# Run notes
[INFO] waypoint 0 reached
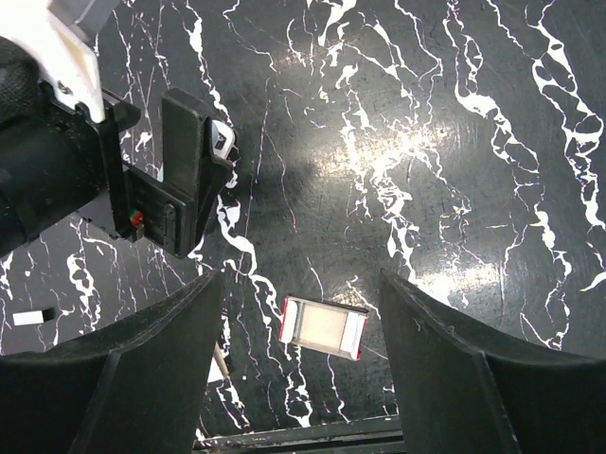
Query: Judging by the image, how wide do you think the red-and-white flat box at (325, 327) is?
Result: Edge to edge, the red-and-white flat box at (325, 327) spans 0.044 metres.
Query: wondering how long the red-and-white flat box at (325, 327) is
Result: A ruler laid along the red-and-white flat box at (325, 327) would read about 0.067 metres.
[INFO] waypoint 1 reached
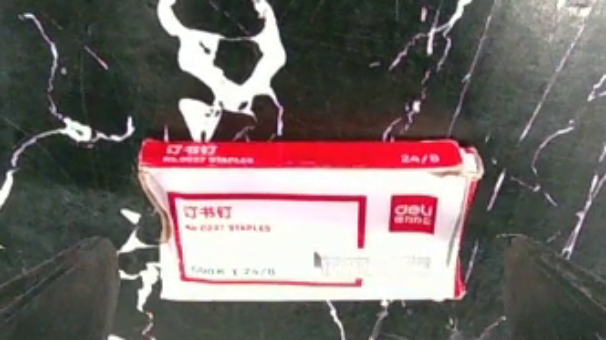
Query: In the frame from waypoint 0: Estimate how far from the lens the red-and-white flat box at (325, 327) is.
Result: The camera is separated from the red-and-white flat box at (325, 327) by 0.315 metres.
